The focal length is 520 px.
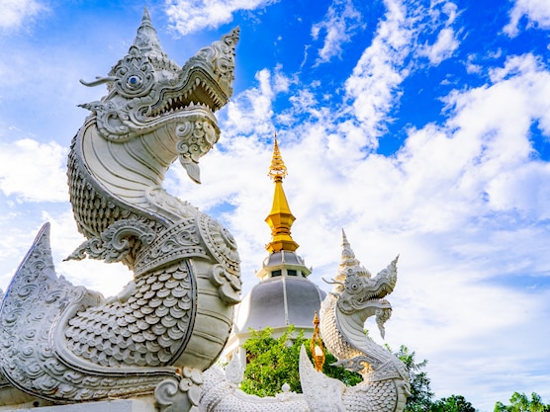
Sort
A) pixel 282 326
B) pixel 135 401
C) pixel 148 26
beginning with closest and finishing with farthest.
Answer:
1. pixel 135 401
2. pixel 148 26
3. pixel 282 326

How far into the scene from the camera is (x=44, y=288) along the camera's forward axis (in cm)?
386

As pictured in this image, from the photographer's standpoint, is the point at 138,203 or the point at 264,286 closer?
the point at 138,203

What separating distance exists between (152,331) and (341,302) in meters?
4.62

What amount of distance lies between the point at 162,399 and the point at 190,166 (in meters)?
1.66

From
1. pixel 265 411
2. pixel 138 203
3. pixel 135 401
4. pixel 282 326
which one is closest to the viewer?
pixel 135 401

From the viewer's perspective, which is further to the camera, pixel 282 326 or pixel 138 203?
pixel 282 326

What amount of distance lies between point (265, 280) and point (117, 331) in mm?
25755

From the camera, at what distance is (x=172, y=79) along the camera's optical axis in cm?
408

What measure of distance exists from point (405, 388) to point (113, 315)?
472 cm

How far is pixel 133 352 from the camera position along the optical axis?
11.0 ft

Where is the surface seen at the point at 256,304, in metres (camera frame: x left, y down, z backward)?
(0.96, 5.19, -27.44)

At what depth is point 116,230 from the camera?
12.4 ft

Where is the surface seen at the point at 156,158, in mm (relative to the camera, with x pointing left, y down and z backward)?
(944, -379, -4177)

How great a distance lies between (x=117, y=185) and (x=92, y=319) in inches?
40.0

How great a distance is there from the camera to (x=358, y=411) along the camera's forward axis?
653 cm

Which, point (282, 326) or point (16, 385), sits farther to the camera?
point (282, 326)

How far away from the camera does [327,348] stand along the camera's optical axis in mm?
7839

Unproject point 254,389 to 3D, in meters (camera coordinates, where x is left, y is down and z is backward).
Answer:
(0.66, 6.04, -17.14)

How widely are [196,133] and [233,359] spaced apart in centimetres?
521

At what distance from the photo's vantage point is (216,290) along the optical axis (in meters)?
3.50

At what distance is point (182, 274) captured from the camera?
136 inches

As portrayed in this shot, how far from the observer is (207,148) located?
13.3ft
